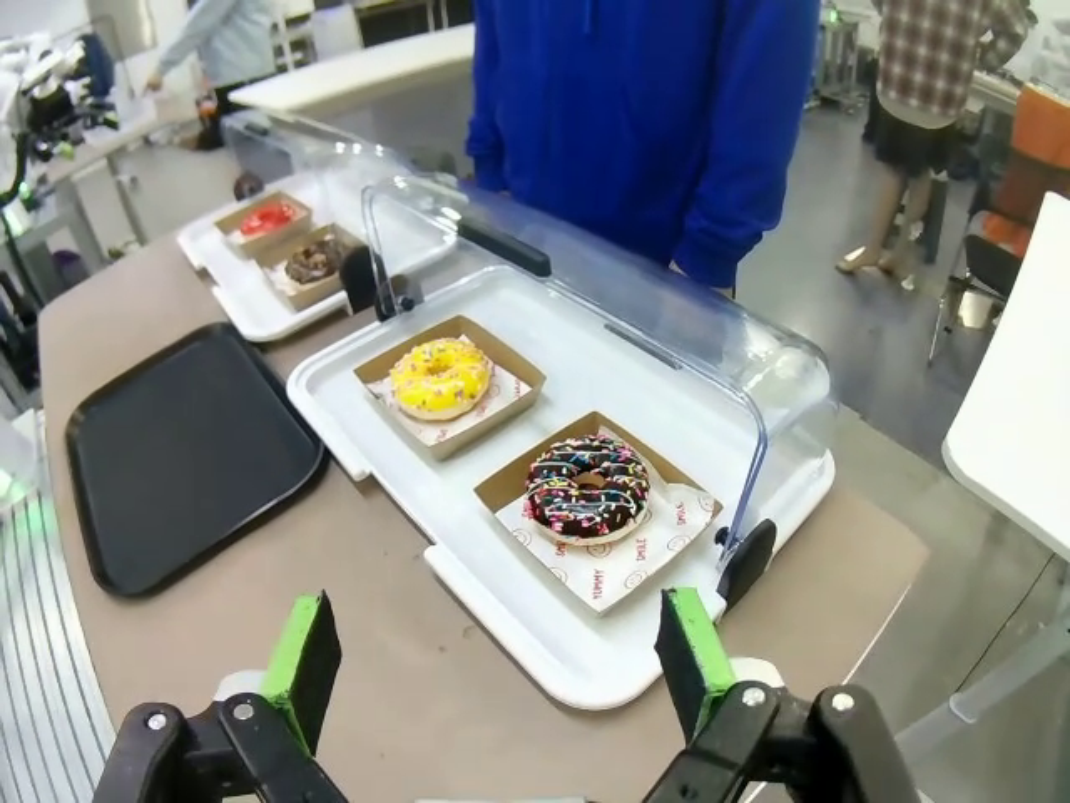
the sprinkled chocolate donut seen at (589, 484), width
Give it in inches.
About 3.6in, judging by the image.
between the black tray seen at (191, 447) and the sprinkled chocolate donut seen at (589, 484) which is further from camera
The black tray is deeper.
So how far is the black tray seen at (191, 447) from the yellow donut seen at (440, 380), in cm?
Estimated: 27.6cm.
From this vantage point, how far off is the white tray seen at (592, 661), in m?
0.382m from the camera.
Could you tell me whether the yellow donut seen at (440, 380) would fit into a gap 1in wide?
No.
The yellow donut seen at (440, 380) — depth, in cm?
Roughly 54.0cm from the viewpoint.
